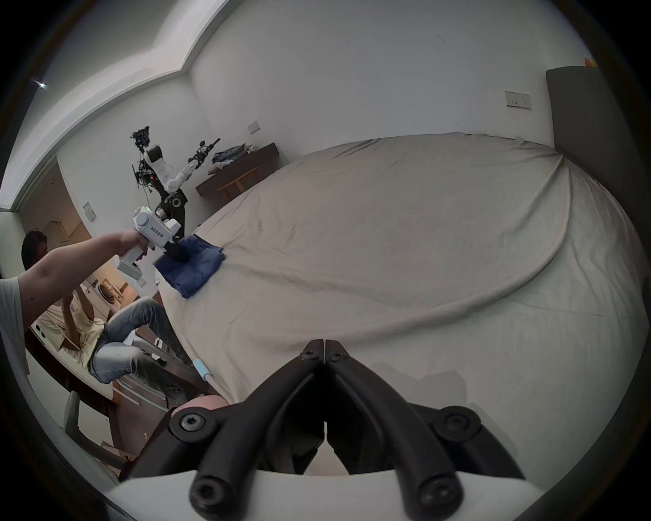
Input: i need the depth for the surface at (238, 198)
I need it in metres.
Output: 1.129m.
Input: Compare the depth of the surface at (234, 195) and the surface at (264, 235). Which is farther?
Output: The surface at (234, 195).
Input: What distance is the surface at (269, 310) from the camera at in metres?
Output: 0.308m.
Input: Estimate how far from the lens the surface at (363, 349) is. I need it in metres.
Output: 0.209m.
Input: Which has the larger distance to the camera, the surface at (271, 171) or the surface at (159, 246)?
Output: The surface at (271, 171).
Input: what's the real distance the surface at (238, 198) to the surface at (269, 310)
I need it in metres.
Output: 1.065m.
